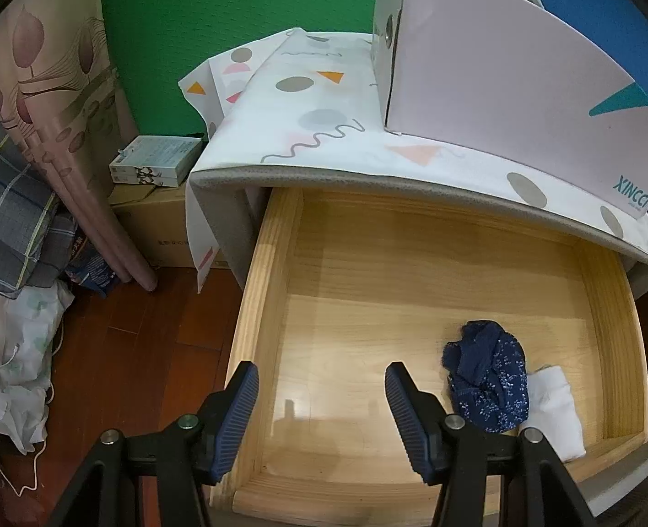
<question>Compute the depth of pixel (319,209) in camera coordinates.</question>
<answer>30.8 cm</answer>
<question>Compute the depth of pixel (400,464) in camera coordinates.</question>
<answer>17.6 cm</answer>
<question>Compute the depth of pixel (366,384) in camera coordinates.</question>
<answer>21.3 cm</answer>
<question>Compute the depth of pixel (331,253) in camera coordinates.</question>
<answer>27.9 cm</answer>
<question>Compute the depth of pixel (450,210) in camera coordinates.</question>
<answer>30.4 cm</answer>
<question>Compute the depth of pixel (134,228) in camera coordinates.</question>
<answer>49.4 cm</answer>
